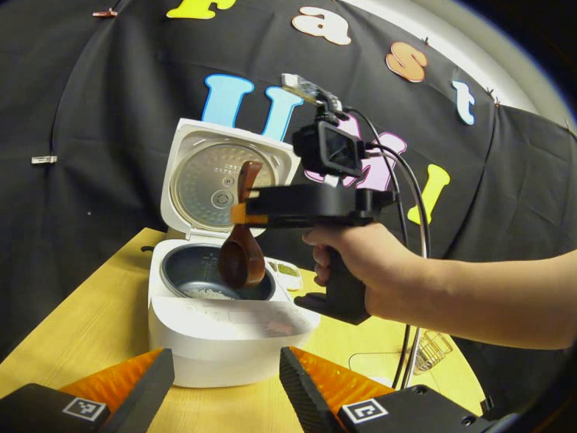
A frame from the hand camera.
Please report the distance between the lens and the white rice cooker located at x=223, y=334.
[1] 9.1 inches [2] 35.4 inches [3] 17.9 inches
[1] 9.1 inches
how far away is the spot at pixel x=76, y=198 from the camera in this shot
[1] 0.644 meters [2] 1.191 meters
[1] 0.644 meters
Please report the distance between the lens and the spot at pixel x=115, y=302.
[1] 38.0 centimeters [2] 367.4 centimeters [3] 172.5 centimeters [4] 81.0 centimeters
[1] 38.0 centimeters
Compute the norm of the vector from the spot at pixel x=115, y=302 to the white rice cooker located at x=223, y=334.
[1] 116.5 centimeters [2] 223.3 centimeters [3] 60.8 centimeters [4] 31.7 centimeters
[4] 31.7 centimeters
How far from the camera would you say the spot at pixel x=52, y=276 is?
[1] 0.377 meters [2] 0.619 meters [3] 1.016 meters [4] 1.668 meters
[2] 0.619 meters
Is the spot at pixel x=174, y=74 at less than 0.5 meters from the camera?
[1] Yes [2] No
[2] No
